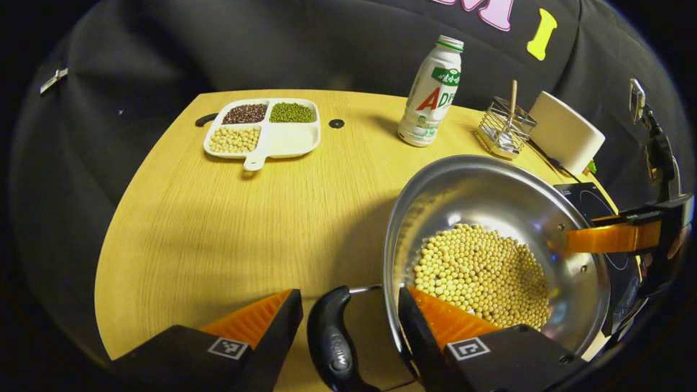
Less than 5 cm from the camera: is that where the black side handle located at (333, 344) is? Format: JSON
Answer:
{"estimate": false}
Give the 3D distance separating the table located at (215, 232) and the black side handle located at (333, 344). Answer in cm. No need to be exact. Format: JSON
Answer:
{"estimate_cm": 16}
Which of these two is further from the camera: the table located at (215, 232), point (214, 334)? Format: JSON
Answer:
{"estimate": "table located at (215, 232)"}
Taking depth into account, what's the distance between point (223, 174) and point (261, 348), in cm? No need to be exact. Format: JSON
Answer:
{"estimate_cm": 22}
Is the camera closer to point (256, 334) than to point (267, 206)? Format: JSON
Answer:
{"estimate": true}
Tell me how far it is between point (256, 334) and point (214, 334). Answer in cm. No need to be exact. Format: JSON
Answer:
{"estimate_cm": 2}
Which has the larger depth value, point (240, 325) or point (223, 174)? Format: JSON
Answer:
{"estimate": "point (223, 174)"}
